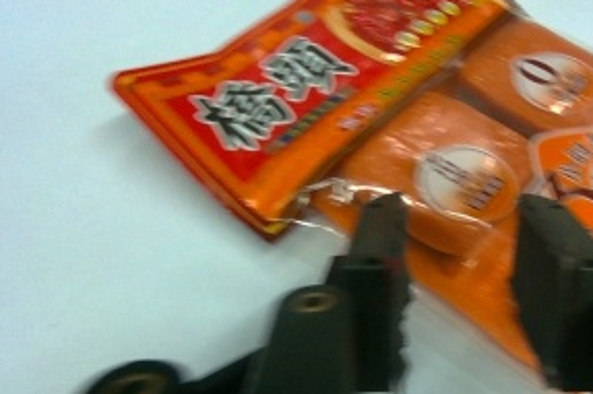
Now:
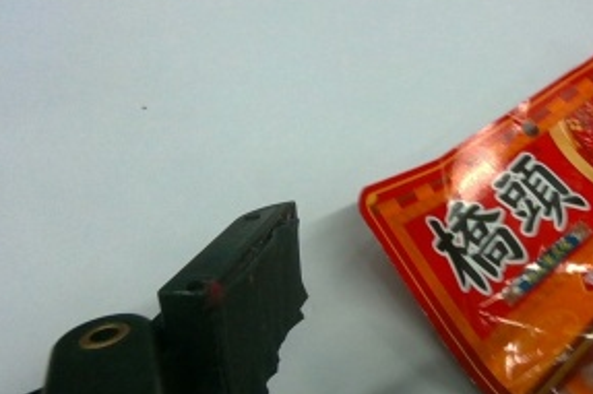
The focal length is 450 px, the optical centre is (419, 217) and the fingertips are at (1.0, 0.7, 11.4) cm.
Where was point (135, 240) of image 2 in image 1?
out of view
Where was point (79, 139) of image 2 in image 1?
out of view
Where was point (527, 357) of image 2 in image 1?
[283, 189]
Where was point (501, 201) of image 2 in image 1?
[271, 77]
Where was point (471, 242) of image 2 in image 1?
[240, 113]
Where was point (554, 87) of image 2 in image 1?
out of view
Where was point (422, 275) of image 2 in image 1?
[184, 138]
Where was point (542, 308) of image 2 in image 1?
[300, 152]
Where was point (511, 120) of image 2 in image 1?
[285, 11]
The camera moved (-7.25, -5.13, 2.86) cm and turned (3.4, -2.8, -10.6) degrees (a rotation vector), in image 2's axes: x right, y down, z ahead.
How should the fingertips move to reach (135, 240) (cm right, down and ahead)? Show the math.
Same point in image 1: out of view, so can't triangulate
Estimated depth ≈ 15.1 cm
Right of the camera = (x − centre x) × depth ÷ focal length = (135 − 419) × 15.1 ÷ 450 = -9.5 cm
Down from the camera = (y − centre y) × depth ÷ focal length = (240 − 217) × 15.1 ÷ 450 = 0.8 cm
From the fingertips = (right, down, depth) − fingertips = (-9.5, 0.8, 15.1) − (1.0, 0.7, 11.4) = (-10.5, 0.1, 3.7) cm
Between the fingers? no
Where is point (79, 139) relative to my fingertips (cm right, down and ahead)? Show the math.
Same point in image 1: out of view, so can't triangulate
Estimated depth ≈ 16.9 cm
Right of the camera = (x − centre x) × depth ÷ focal length = (79 − 419) × 16.9 ÷ 450 = -12.8 cm
Down from the camera = (y − centre y) × depth ÷ focal length = (139 − 217) × 16.9 ÷ 450 = -2.9 cm
From the fingertips = (right, down, depth) − fingertips = (-12.8, -2.9, 16.9) − (1.0, 0.7, 11.4) = (-13.8, -3.6, 5.5) cm
Between the fingers? no
